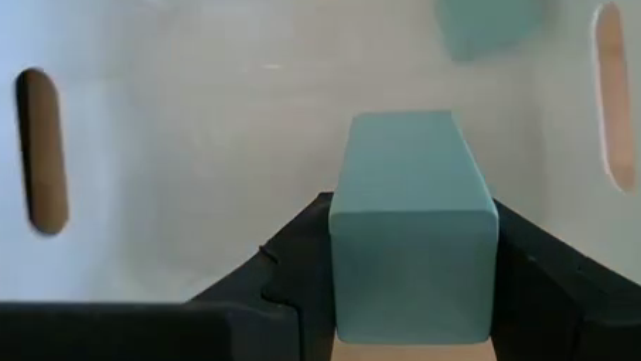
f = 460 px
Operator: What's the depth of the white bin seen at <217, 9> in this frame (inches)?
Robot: 8.0 inches
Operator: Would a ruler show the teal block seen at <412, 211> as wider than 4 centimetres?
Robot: no
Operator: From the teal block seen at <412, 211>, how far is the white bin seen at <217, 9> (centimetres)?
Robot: 16.2 centimetres
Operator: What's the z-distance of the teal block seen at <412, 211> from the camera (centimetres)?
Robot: 7.8 centimetres
